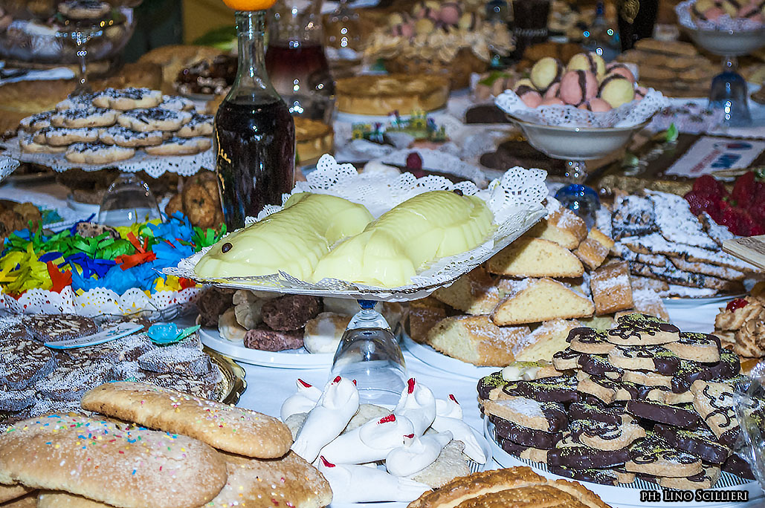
**Question:** How much distance separates the camera from the yellow custard dessert located at (410,239)?
**Answer:** Roughly 132 cm

**Question:** Quick one: the white ceramic bowl located at (576,139) or the lace doily located at (383,197), which is farther out from the camera?
**Answer:** The white ceramic bowl

**Question:** Camera distance of the bottle filled with dark liquid located at (253,133)?
**Answer:** Roughly 156 cm

**Question:** Measure how much further back the spot at pixel (560,380) is relative to the sprinkle-topped bread located at (192,419).
**Answer:** Roughly 18 cm

**Question:** Does the spot at pixel (537,322) fall at a range of less than 60 cm from the camera? Return a boolean.
**Answer:** False

